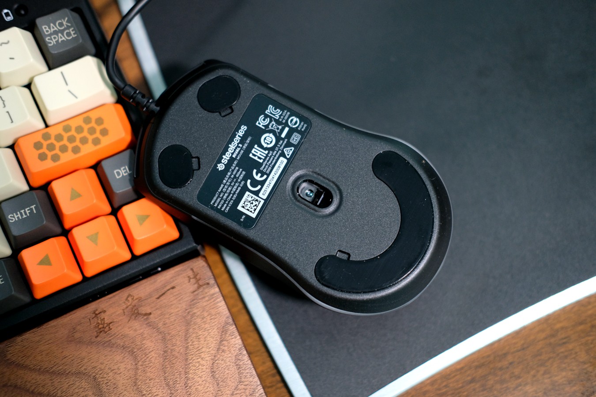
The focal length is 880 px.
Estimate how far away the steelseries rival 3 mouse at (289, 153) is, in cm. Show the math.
Opposite edges: (147, 126), (443, 260)
Real span ≈ 12.1 cm
Span in the image = √((443 - 147)² + (260 - 126)²) = 325 px
Distance from the camera = focal length × real span / span in the image = 880 × 12.1 / 325 = 32.8 cm
